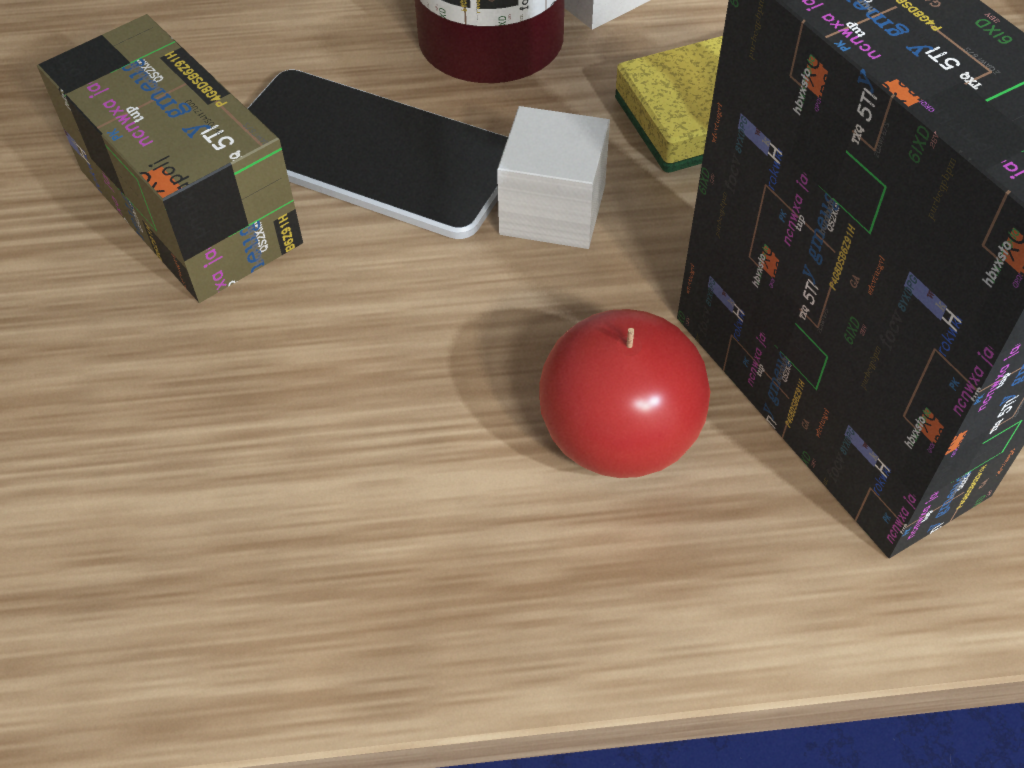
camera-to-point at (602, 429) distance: 474 millimeters
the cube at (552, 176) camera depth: 565 millimeters
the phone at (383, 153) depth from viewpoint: 632 millimeters
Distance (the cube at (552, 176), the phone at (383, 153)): 114 millimeters
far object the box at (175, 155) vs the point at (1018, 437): The box at (175, 155)
